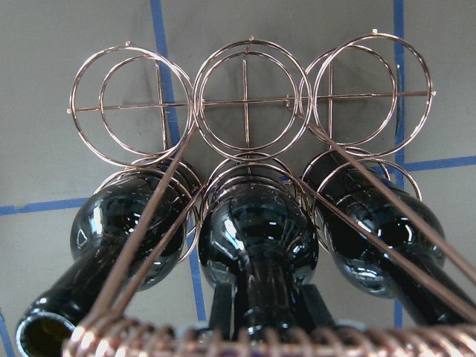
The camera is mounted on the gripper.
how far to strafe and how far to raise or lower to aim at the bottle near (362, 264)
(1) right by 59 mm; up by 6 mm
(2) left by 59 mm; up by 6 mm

1

